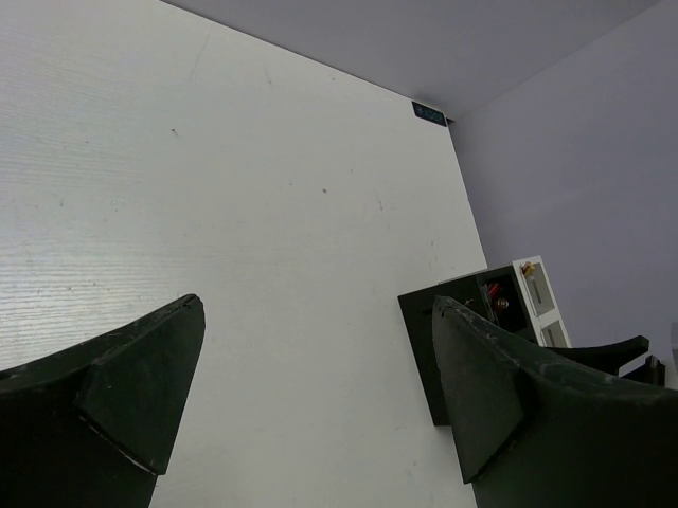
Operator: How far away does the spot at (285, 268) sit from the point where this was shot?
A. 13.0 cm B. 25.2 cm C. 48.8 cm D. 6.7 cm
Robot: C. 48.8 cm
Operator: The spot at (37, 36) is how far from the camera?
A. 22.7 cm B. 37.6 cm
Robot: B. 37.6 cm
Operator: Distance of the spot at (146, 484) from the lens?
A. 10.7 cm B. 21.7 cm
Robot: A. 10.7 cm
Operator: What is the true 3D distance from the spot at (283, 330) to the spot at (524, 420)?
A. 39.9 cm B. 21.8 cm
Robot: A. 39.9 cm
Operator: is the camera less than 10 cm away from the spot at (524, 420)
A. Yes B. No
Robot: A. Yes
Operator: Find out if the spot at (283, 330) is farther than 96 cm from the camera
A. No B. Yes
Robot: A. No
